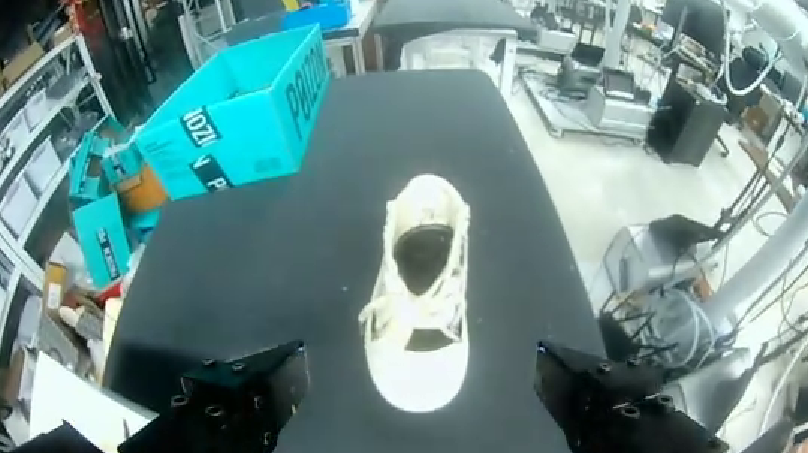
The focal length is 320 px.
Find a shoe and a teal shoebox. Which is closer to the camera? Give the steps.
Shoe: pixel (415, 316), depth ≈ 25.0 cm
Teal shoebox: pixel (235, 126), depth ≈ 38.5 cm
Compare the depths: 25.0 < 38.5
Closer to the camera: shoe
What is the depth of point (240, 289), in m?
0.35
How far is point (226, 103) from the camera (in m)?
0.35
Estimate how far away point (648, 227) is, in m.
0.90
